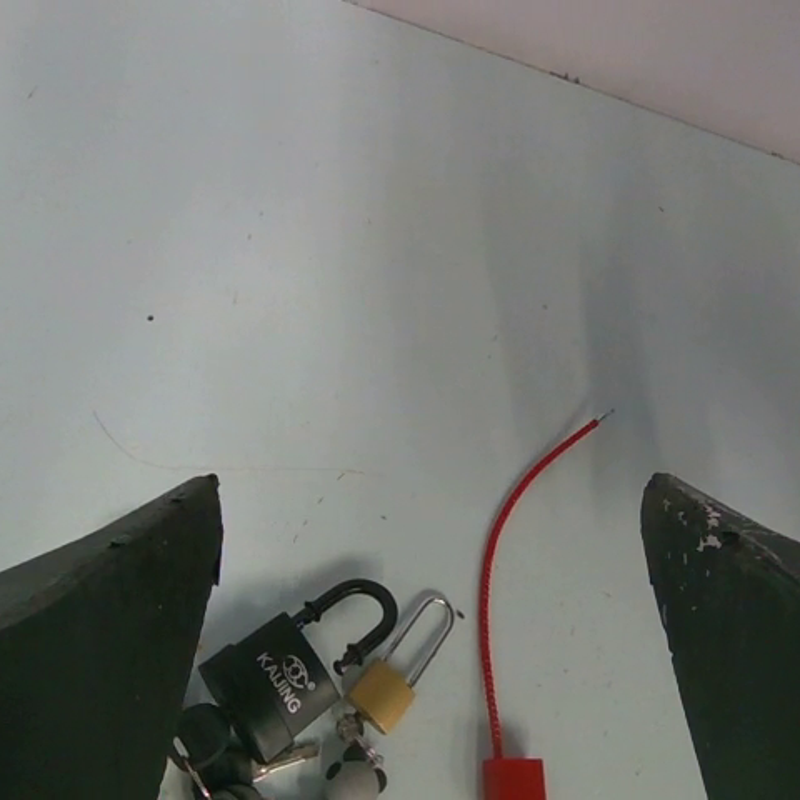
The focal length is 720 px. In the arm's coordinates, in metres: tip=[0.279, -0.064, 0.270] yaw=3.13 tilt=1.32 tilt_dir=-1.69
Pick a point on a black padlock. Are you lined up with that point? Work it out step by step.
Black padlock: pixel (267, 679)
Going straight down, the gripper lands at: (234, 633)
Error right in the image ~ 0.014 m
Error up in the image ~ -0.024 m
Image right, in the arm's axes = (cos(yaw), sin(yaw)) = (cos(3.13), sin(3.13)) = (-1.000, 0.012)
Image up, in the arm's axes = (-sin(yaw), cos(yaw)) = (-0.012, -1.000)
Move = error right * image right + error up * image up = 0.014 * (-1.000, 0.012) + (-0.024) * (-0.012, -1.000) = (-0.014, 0.024) m
New position = tip + move = (0.279, -0.064) + (-0.014, 0.024) = (0.265, -0.040) m
Length of the move = sqrt((-0.014)**2 + 0.024**2) = 0.028 m
Lined up (within 0.02 m)? 0.028 >= 0.02, so no
